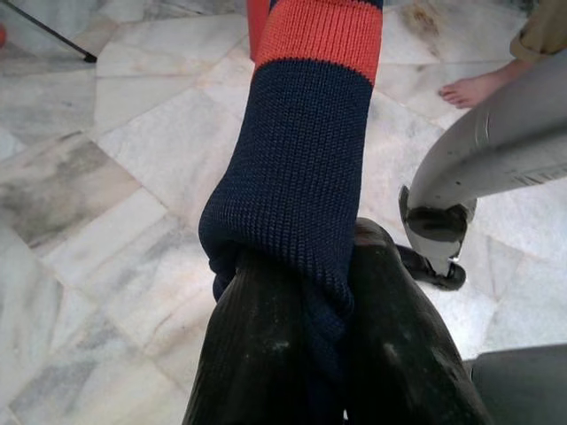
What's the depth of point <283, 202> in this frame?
6.5 centimeters
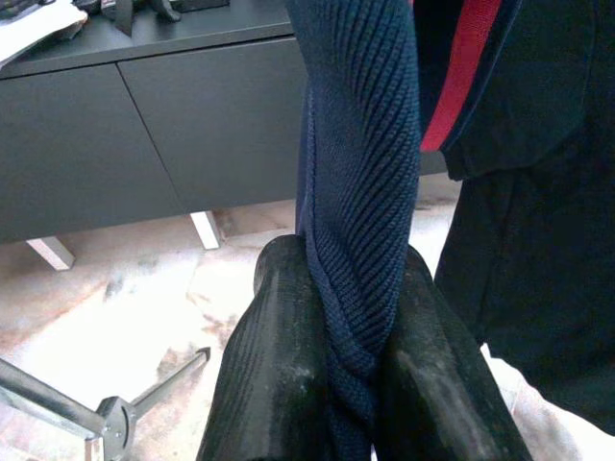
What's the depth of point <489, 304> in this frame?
48.6 centimeters
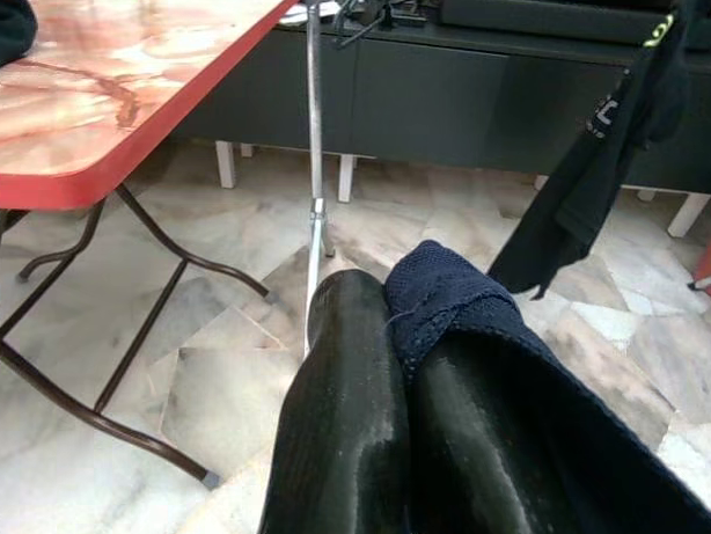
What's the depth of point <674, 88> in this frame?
69.5 centimeters
